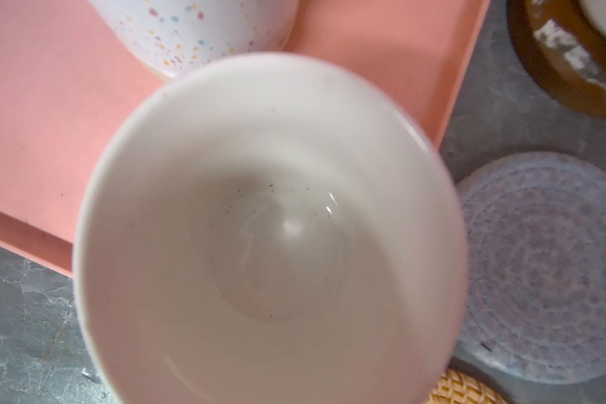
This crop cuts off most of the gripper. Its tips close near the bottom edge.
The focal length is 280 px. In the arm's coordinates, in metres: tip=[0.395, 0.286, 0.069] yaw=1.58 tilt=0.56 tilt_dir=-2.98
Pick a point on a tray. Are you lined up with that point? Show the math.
Tray: at (7, 87)
Spot straight below the gripper: (262, 392)
Gap right in the picture ≈ -0.149 m
Gap up in the picture ≈ 0.131 m
Picture right, in the arm's axes = (cos(yaw), sin(yaw)) = (cos(1.58), sin(1.58)) = (-0.009, 1.000)
Picture up, in the arm's axes = (-sin(yaw), cos(yaw)) = (-1.000, -0.009)
Move = gap right × picture right + gap up × picture up = -0.149 × (-0.009, 1.000) + 0.131 × (-1.000, -0.009) = (-0.130, -0.150) m
Target = tip + move = (0.395, 0.286) + (-0.130, -0.150) = (0.265, 0.136) m
Length of the move = √((-0.130)² + (-0.150)²) = 0.198 m
Lined up (within 0.02 m)? 0.198 ≥ 0.02, so no
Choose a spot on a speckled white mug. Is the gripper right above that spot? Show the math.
Speckled white mug: at (180, 28)
Spot straight below the gripper: (262, 392)
Gap right in the picture ≈ -0.026 m
Gap up in the picture ≈ 0.112 m
Picture right, in the arm's axes = (cos(yaw), sin(yaw)) = (cos(1.58), sin(1.58)) = (-0.009, 1.000)
Picture up, in the arm's axes = (-sin(yaw), cos(yaw)) = (-1.000, -0.009)
Move = gap right × picture right + gap up × picture up = -0.026 × (-0.009, 1.000) + 0.112 × (-1.000, -0.009) = (-0.112, -0.027) m
Target = tip + move = (0.395, 0.286) + (-0.112, -0.027) = (0.283, 0.259) m
Length of the move = √((-0.112)² + (-0.027)²) = 0.115 m
Lined up (within 0.02 m)? 0.115 ≥ 0.02, so no
